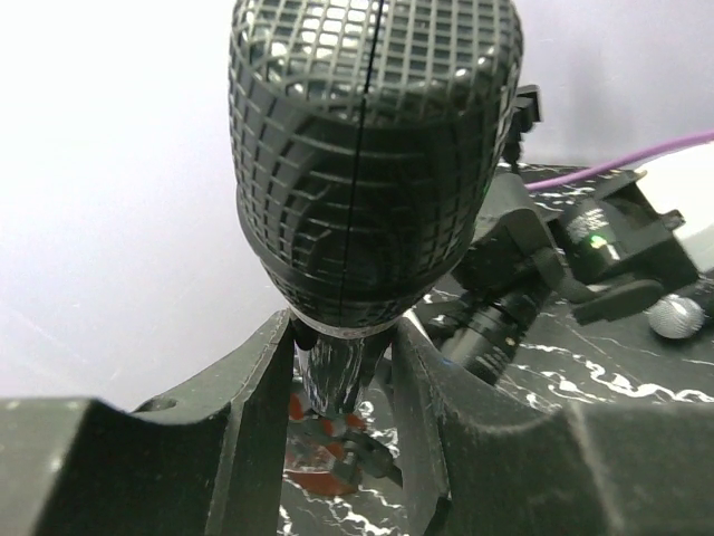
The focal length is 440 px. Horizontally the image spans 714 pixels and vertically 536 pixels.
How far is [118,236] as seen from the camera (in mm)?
560

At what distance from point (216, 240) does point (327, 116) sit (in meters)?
0.636

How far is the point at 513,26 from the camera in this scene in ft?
0.208

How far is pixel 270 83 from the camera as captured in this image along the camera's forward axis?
2.44 inches

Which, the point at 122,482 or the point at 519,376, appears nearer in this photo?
the point at 122,482

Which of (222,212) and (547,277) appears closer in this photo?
(547,277)

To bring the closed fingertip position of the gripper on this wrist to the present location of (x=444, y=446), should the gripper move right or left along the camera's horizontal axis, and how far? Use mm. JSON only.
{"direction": "right", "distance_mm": 17}

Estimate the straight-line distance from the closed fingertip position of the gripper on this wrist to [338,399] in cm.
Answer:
2.7

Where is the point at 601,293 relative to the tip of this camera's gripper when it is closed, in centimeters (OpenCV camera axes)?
(16.5, -0.4, 13.0)

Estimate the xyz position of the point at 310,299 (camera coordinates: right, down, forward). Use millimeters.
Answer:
(-8, 6, 95)

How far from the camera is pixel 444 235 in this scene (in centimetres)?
8.0

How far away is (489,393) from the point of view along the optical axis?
0.082m

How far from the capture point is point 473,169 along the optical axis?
0.071m

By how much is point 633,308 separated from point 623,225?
0.055 m

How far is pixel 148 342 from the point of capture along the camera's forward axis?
2.033 feet

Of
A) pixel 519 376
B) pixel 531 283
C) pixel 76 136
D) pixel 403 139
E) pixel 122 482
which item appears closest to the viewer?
pixel 122 482

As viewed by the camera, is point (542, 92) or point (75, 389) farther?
point (542, 92)

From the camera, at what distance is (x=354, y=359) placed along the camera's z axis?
133 millimetres

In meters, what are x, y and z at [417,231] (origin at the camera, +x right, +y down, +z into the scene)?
(0.012, -0.007, 0.076)

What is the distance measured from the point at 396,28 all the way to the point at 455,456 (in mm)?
60

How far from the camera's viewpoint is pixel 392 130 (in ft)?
0.201

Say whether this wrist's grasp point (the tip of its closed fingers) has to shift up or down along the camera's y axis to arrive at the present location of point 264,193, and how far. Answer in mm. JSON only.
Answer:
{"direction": "up", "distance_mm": 32}

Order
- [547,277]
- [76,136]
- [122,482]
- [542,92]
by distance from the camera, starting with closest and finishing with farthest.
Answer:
[122,482]
[547,277]
[76,136]
[542,92]

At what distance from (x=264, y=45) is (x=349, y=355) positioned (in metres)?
0.091

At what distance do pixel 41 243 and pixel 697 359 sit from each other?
793mm

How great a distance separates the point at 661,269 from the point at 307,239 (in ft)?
0.921

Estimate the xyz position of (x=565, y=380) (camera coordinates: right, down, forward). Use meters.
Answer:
(0.287, 0.144, 0.575)
